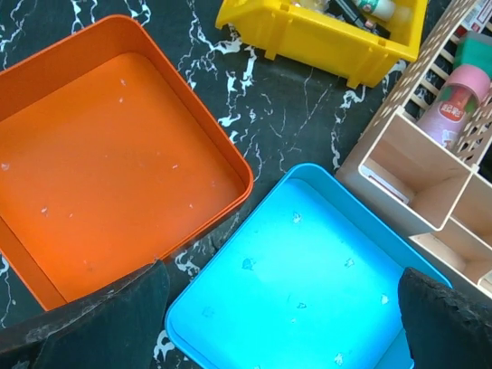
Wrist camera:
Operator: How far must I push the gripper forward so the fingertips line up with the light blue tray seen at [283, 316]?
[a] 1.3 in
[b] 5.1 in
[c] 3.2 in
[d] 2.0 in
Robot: c
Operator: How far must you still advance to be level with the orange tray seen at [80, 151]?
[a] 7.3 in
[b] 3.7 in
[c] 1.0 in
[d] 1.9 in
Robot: a
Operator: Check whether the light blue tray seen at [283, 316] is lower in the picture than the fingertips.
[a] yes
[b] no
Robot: a
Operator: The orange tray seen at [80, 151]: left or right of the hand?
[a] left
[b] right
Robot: a
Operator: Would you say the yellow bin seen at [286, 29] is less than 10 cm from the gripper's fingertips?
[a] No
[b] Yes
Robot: a
